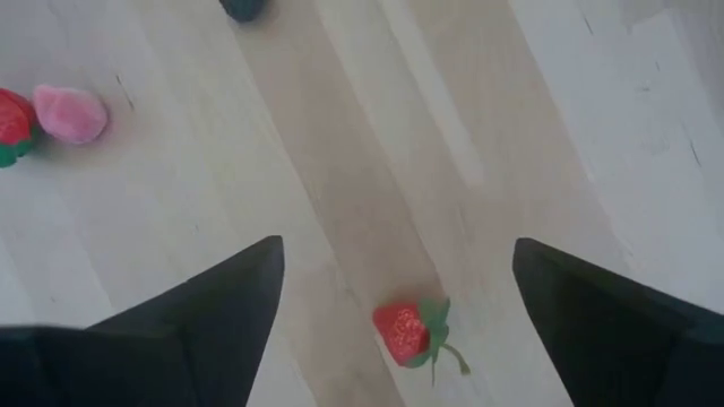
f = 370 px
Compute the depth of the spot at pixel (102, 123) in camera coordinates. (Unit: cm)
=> Somewhere near 20.5 centimetres.
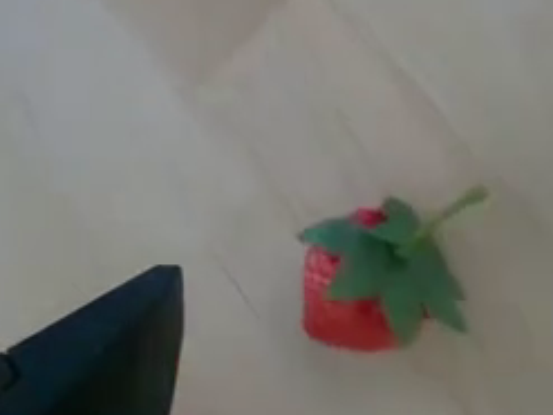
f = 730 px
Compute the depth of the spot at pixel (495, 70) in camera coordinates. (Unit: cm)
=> Somewhere near 17.5 centimetres.
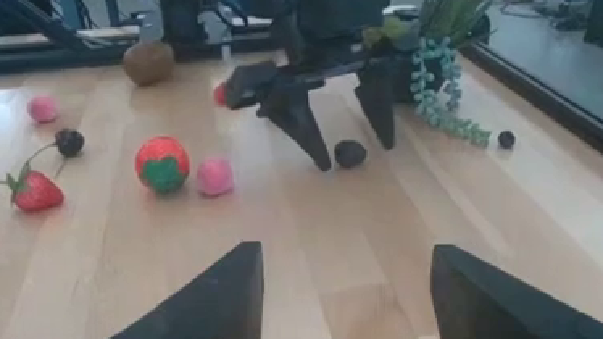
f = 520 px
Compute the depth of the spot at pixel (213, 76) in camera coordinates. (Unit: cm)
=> Somewhere near 64.0 centimetres.
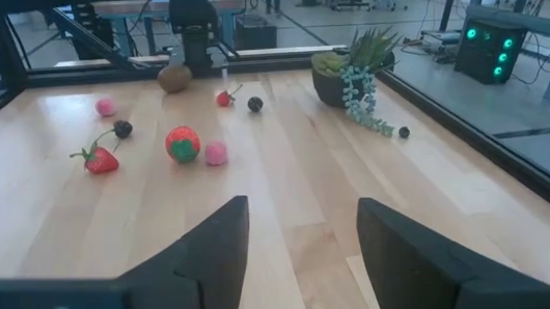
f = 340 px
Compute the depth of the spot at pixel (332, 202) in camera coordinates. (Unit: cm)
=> Somewhere near 35.1 centimetres.
